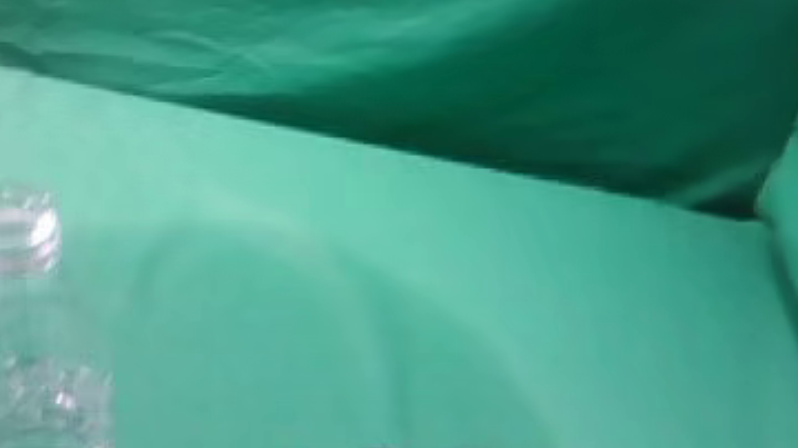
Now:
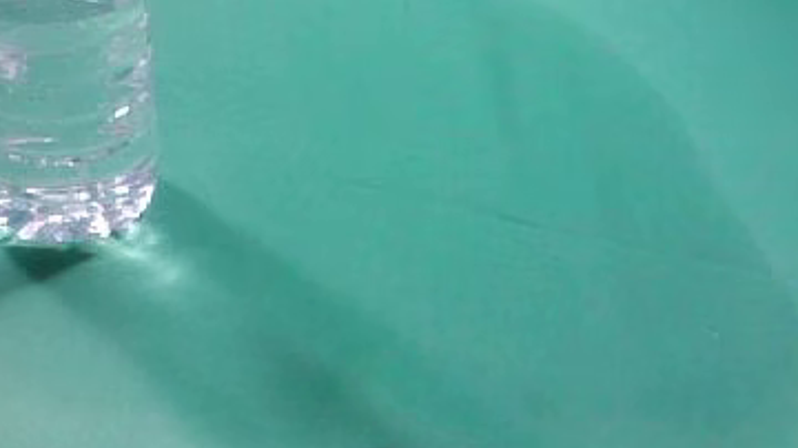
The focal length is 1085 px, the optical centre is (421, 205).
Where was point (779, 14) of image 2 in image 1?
[639, 310]
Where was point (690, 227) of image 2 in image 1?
out of view
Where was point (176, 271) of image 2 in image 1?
out of view
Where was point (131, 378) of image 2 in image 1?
out of view
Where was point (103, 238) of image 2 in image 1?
out of view
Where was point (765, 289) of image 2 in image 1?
out of view
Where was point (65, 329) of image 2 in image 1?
out of view
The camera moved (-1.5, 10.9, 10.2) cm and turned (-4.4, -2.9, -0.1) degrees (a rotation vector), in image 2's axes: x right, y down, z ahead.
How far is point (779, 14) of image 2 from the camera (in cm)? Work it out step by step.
Same point in image 1: (639, 310)
Lens distortion: small
With the camera's turn undone = (639, 310) rotated by (4.4, 2.9, 0.1) degrees = (696, 227)
Disparity in y = 227 − 14 = 213 px
Pixels from centre = 227 − 205 = 22 px
Depth = (focal length × move down − pixels from centre × move ahead) ÷ disparity = (1085 × 10.9 − 22 × 10.2) ÷ 213 = (11826.5 − 224.4) ÷ 213 = 11602.1 ÷ 213 = 54.5 cm
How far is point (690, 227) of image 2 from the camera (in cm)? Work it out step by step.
Same point in image 1: out of view, so can't triangulate
Depth by eye ≈ 39.5 cm
